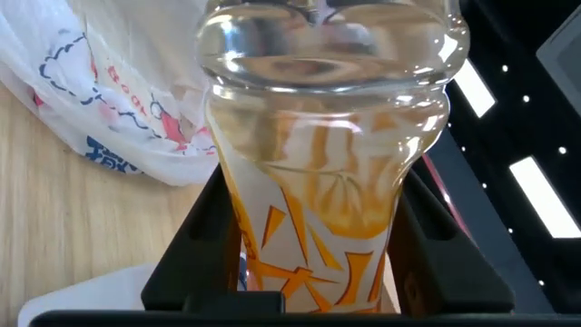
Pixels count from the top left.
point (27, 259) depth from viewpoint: 14 cm.
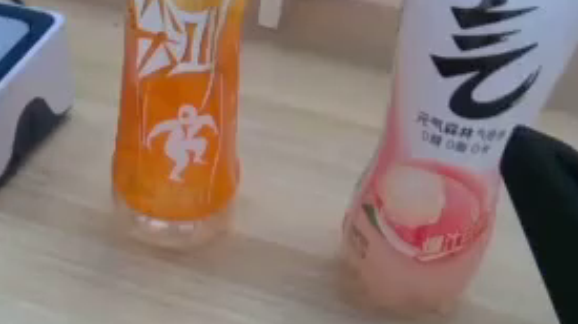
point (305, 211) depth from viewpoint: 40 cm.
